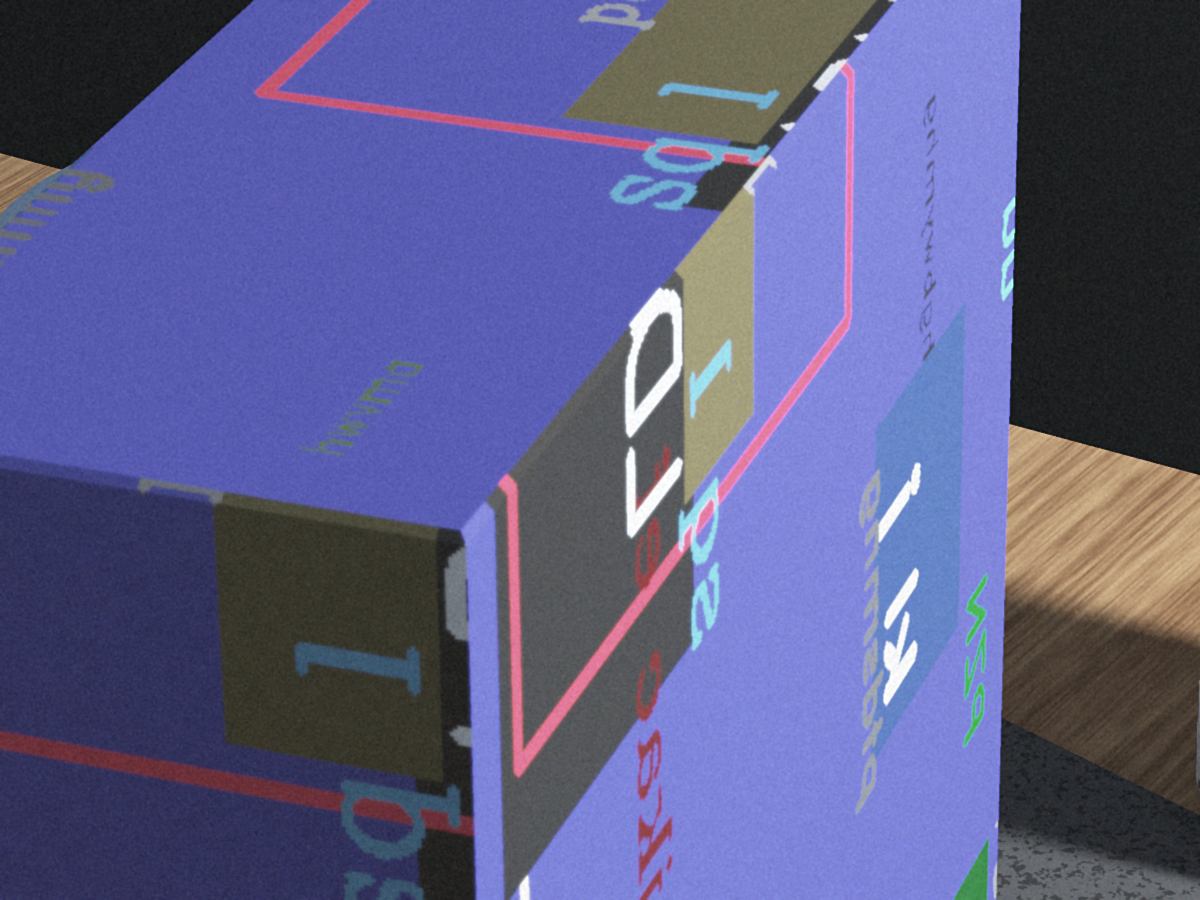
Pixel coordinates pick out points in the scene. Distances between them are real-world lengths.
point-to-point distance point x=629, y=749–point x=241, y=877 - 0.043 m
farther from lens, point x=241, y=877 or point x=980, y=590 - Point x=980, y=590
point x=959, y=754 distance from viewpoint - 0.570 m
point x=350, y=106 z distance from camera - 0.481 m
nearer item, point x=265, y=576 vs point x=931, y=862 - Point x=265, y=576
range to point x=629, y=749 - 0.454 m
